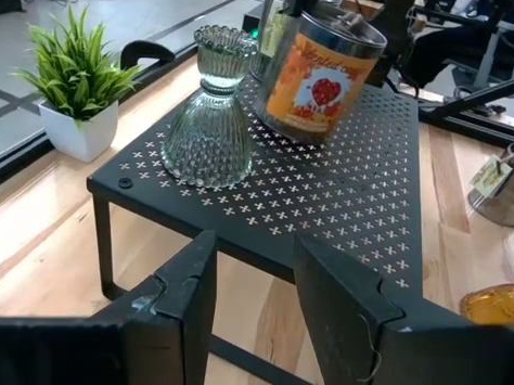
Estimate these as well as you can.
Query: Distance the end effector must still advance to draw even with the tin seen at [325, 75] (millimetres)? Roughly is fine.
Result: Roughly 178 mm.
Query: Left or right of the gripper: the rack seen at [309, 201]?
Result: Right.
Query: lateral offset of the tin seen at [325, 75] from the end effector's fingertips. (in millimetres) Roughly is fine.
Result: 64 mm right.
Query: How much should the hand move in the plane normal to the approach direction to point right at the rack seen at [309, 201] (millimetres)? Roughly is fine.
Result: 50 mm right, 35 mm down.
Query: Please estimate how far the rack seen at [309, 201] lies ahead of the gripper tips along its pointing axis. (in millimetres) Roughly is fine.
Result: Roughly 137 mm.
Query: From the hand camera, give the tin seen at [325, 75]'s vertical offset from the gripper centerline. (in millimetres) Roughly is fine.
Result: 49 mm up.
